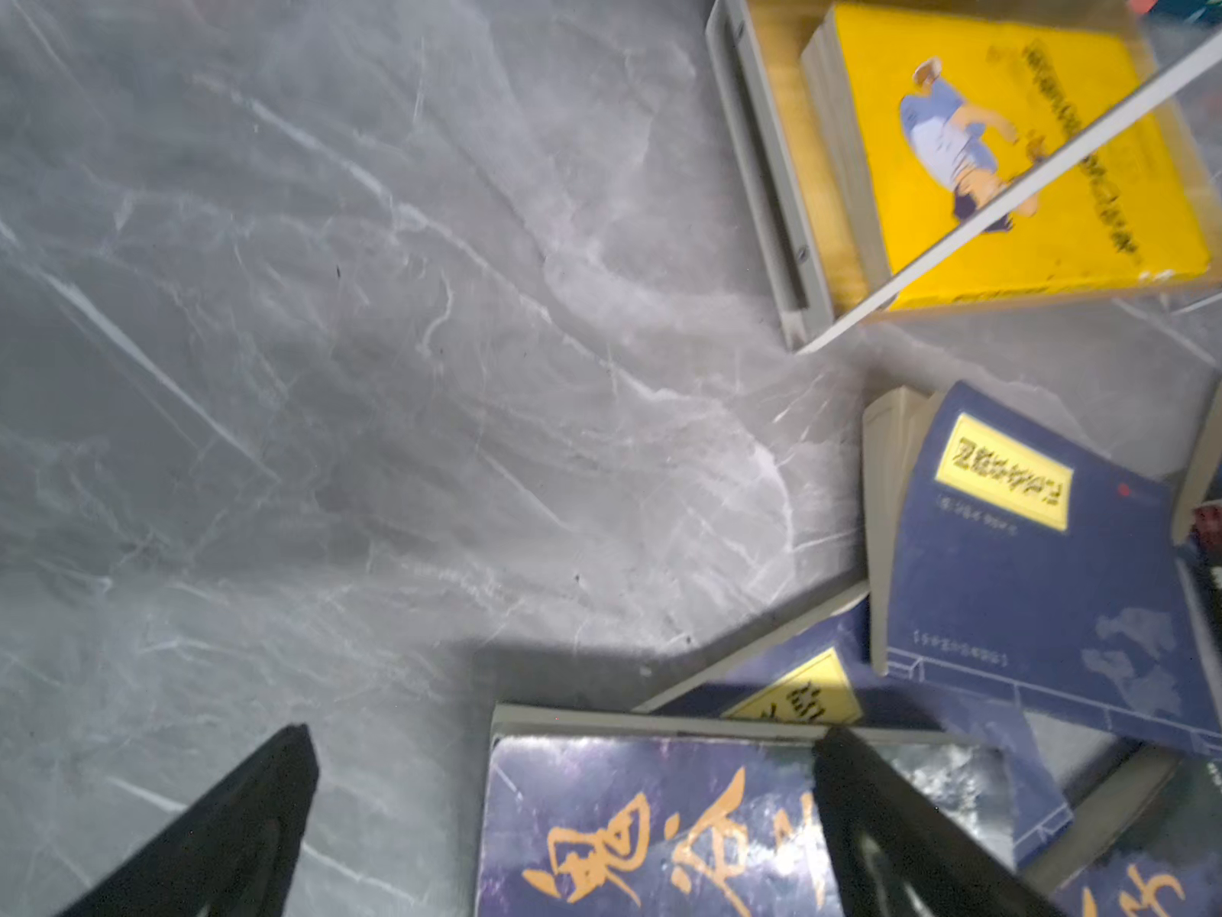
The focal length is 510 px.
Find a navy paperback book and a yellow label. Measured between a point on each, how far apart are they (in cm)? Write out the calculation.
Navy paperback book: pixel (1037, 606), depth ≈ 25.2 cm
Yellow label: pixel (991, 466), depth ≈ 25.0 cm
Difference across the image ≈ 6.8 cm
Depth difference = 25.2 - 25.0 = 0.2 cm
Total distance = √(difference across the image² + depth difference²) = √(6.8² + 0.2²) = 6.8 cm
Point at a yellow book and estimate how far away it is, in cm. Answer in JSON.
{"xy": [966, 97], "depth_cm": 26.5}
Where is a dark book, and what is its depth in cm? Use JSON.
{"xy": [803, 676], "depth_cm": 22.9}
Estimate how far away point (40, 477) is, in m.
0.20
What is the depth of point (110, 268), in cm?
22.6
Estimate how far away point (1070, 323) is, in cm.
32.0
